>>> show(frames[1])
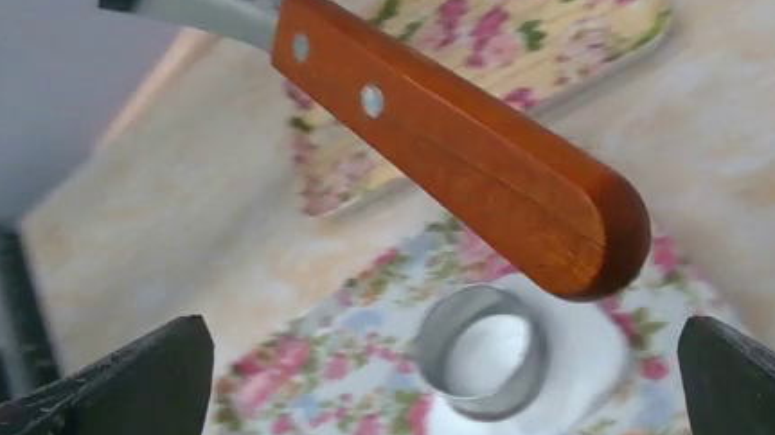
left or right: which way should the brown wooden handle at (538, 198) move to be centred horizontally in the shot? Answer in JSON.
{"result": "left"}
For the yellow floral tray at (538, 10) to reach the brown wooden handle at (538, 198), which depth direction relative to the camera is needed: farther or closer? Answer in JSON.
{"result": "closer"}
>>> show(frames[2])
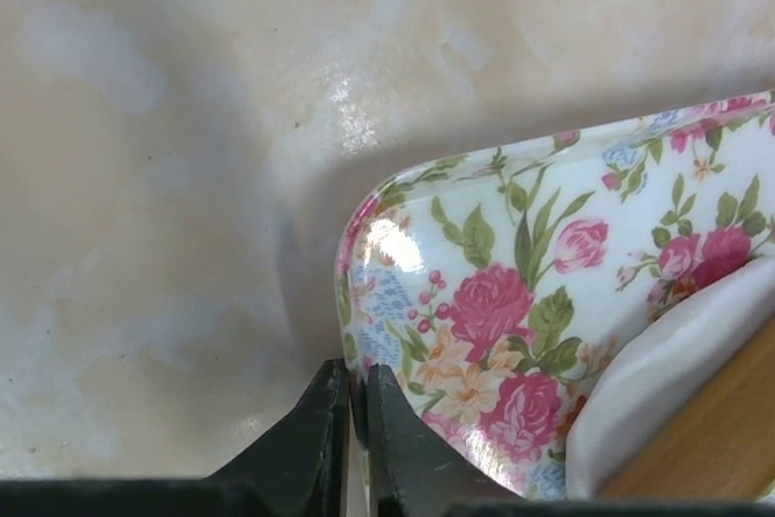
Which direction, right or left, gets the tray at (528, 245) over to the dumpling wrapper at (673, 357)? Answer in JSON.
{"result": "right"}
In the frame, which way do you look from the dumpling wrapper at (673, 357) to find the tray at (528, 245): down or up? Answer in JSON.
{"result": "up"}
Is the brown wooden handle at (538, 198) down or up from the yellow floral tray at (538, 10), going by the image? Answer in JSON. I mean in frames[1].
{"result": "down"}
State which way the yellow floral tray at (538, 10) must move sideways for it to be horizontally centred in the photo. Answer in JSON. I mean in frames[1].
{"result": "left"}
